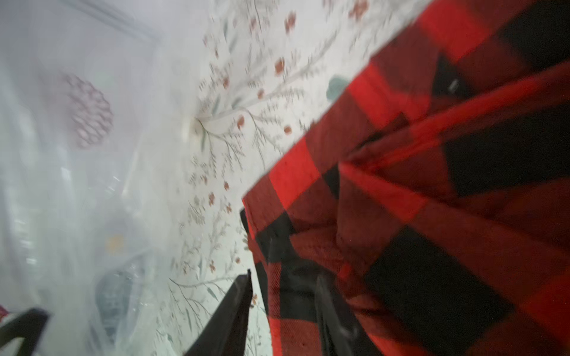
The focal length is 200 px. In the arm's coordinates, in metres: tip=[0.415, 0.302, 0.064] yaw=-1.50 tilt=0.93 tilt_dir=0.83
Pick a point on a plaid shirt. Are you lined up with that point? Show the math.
Plaid shirt: at (416, 198)
Spot straight below the gripper: (341, 264)
Error right in the picture: about 0.053 m
Error up in the picture: about 0.039 m
Picture right, in the arm's axes = (cos(yaw), sin(yaw)) = (cos(-1.50), sin(-1.50)) = (0.071, -0.997)
Picture up, in the arm's axes = (-sin(yaw), cos(yaw)) = (0.997, 0.071)
Move = error right * picture right + error up * picture up = 0.053 * (0.071, -0.997) + 0.039 * (0.997, 0.071) = (0.043, -0.050) m
Goal = tip + move = (0.415, 0.302) + (0.043, -0.050) = (0.458, 0.252) m
Distance to move = sqrt(0.043^2 + (-0.050)^2) = 0.066 m
Lined up (within 0.02 m)? 0.066 >= 0.02, so no
